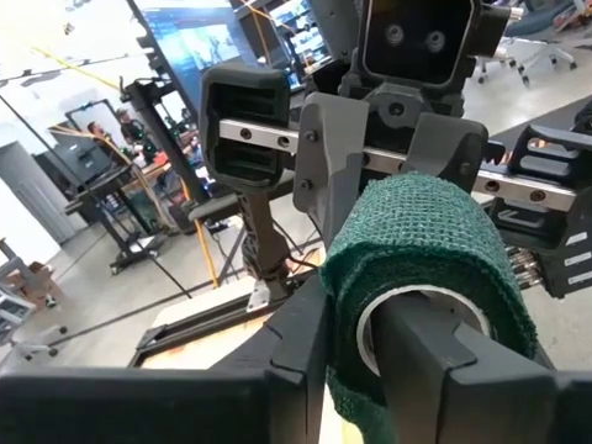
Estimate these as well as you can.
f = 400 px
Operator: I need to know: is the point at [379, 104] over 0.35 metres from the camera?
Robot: nope
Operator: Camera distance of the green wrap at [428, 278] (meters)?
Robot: around 0.09 metres
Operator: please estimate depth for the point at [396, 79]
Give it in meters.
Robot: around 0.19 metres
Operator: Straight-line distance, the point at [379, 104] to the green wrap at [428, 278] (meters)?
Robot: around 0.11 metres
